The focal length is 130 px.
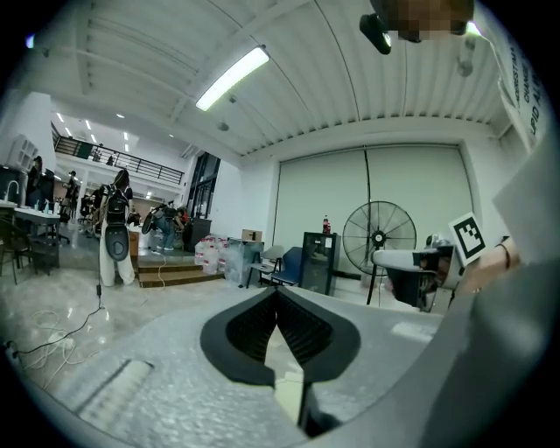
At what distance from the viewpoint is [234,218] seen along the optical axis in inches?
125.74

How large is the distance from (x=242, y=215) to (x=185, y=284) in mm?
1848

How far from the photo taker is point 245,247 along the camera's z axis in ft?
7.089

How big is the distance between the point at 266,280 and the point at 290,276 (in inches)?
35.60

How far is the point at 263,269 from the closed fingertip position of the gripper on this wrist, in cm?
196.6

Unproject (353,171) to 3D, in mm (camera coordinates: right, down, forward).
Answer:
(1290, -853, 1967)

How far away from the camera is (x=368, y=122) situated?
1.567 m

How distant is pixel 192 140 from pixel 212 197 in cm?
222.9

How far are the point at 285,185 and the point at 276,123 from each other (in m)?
1.230

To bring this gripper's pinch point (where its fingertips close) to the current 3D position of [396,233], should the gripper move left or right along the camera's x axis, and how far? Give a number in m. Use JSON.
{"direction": "right", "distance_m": 1.280}

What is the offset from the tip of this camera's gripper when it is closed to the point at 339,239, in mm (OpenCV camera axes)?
(789, 159, 1449)

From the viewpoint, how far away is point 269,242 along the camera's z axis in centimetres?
268.6

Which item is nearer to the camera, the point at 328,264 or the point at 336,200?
the point at 328,264

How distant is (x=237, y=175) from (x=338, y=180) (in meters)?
2.549

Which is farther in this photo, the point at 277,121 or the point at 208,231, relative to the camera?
the point at 208,231

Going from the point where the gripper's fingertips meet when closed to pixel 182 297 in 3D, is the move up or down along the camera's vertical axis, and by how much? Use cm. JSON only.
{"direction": "down", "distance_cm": 93.7}

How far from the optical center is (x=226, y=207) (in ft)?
11.420

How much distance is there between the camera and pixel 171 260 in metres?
2.084

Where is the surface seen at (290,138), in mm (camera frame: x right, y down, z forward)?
(279, -1720, 2438)

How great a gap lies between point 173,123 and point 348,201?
3506 mm

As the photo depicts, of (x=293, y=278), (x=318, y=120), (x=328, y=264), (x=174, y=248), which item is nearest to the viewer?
(x=328, y=264)

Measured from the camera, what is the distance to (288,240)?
254.3 centimetres

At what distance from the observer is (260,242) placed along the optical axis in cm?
244.1

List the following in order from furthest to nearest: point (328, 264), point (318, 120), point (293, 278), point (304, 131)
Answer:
point (304, 131), point (318, 120), point (293, 278), point (328, 264)

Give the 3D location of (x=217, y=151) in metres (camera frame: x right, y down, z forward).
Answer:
(-1.378, -1.655, 2.730)

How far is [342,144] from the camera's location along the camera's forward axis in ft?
6.456

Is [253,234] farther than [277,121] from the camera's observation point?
Yes
